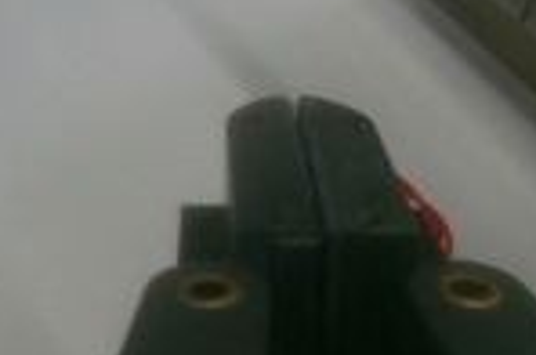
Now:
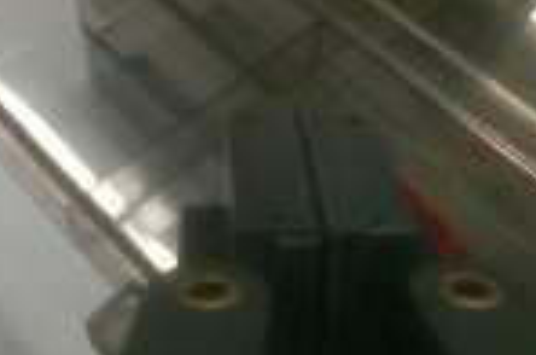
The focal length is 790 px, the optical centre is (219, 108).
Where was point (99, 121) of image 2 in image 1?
[410, 10]
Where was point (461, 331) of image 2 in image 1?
on the gripper
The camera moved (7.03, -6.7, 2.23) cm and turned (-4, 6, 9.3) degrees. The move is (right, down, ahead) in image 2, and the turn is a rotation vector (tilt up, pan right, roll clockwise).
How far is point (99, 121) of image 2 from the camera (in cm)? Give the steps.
Match in image 1: (410, 10)
Lens distortion: small
Corrected for the turn = (410, 10) rotated by (4, -6, -9.3) degrees = (304, -67)
Disparity in x = 304 - 99 = 205 px
Pixels from centre = 304 - 219 = 85 px
Depth = (focal length · move right - pixels from centre · move ahead) / disparity = (790 · 7.03 - 85 · 2.23) / 205 = (5553.7 - 189.55) / 205 = 5364.15 / 205 = 26.2 cm
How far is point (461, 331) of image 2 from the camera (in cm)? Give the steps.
Match in image 1: it moves with the camera, so can't triangulate
Depth by eye ≈ 6.5 cm
